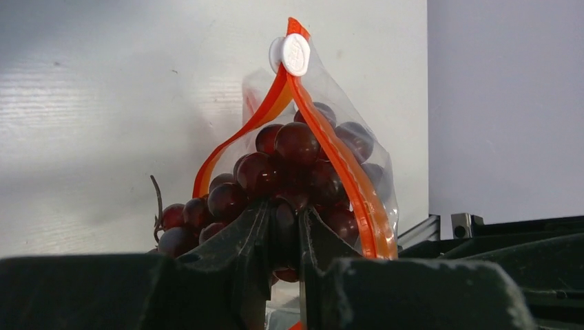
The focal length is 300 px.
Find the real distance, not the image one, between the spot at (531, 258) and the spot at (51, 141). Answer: about 30.1 cm
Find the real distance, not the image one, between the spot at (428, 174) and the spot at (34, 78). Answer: about 74.4 cm
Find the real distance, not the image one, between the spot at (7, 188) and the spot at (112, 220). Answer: about 7.3 cm
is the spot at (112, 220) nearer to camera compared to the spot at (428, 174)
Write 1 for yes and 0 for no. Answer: 1
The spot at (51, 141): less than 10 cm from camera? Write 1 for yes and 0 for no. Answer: 0
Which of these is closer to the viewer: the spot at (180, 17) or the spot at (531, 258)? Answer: the spot at (531, 258)
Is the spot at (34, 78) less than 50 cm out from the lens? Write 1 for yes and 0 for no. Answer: 1
